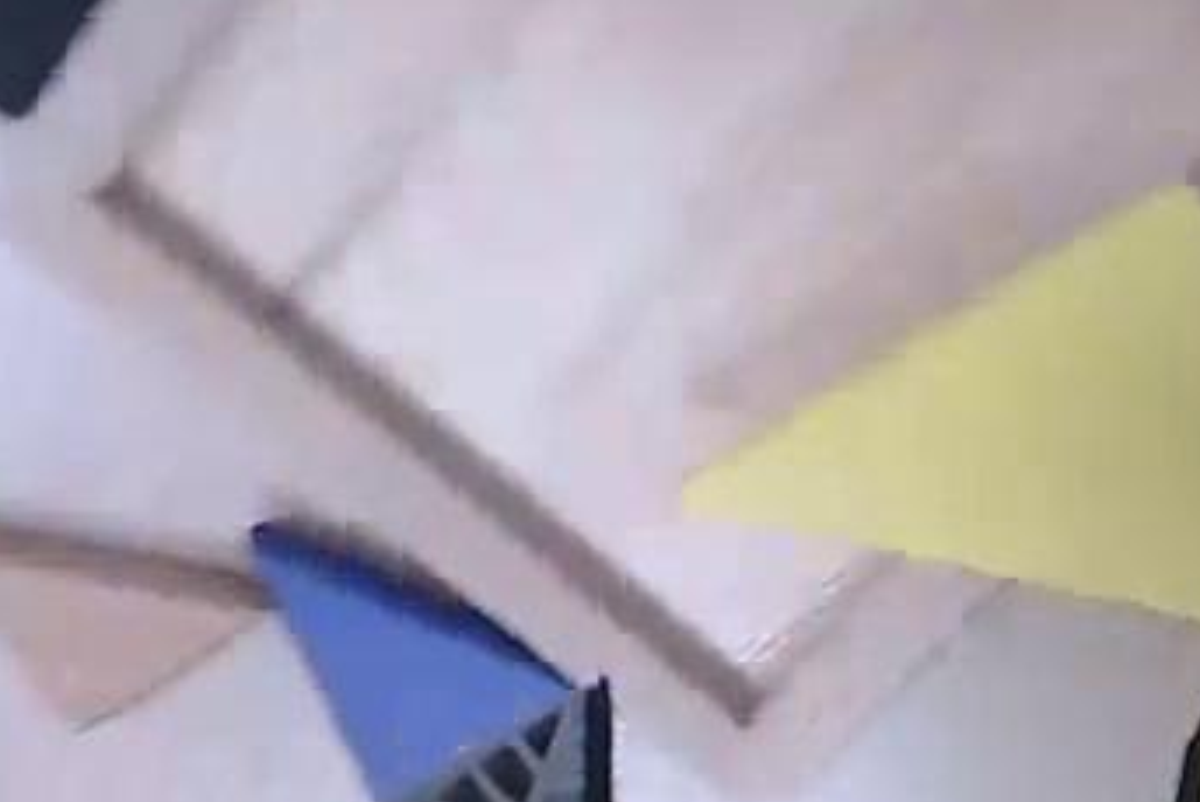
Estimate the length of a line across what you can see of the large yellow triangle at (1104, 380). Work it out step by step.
Physical size ≈ 4.8 cm
Endpoints: (1058, 591), (1145, 198)
Size in the image = √((1145 − 1058)² + (591 − 198)²) = 403 px
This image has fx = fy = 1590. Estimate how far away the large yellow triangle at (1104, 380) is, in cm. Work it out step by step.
Distance = focal length × physical size ÷ size in the image = 1590 × 4.8 ÷ 403 = 18.9 cm
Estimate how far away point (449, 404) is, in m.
0.199
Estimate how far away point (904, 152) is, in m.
0.185
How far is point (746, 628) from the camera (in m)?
0.209
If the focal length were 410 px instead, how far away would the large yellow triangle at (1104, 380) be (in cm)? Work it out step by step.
Distance = focal length × physical size ÷ size in the image = 410 × 4.8 ÷ 403 = 4.9 cm
